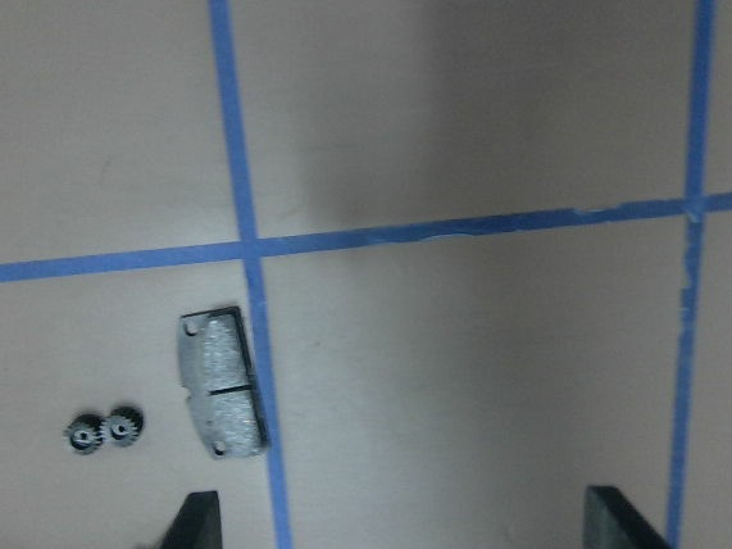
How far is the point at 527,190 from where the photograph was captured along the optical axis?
1.157 ft

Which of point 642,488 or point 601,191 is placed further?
point 642,488

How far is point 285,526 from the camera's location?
15.57 inches

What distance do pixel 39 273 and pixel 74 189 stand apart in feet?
0.19

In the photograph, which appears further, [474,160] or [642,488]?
[642,488]

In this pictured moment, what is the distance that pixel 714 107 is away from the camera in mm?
346

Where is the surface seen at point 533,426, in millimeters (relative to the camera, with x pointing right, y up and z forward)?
(108, -98, 385)

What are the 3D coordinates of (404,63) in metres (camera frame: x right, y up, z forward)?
(0.021, 0.118, 0.336)

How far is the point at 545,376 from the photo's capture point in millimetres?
378

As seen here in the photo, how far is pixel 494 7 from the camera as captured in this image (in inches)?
13.06

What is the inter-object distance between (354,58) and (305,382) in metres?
0.20

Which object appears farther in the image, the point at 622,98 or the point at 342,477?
the point at 342,477

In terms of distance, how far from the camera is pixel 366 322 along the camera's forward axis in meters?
0.37

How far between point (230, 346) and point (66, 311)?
0.10 metres

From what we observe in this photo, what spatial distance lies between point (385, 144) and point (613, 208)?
14.1 centimetres

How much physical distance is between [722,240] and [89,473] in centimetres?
42.4

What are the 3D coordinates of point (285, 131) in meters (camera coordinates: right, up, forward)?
(-0.046, 0.082, 0.342)

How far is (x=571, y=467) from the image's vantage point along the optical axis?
15.44 inches

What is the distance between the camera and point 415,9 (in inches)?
13.02

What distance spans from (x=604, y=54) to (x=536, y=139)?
0.06m

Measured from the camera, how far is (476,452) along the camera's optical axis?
0.39 m
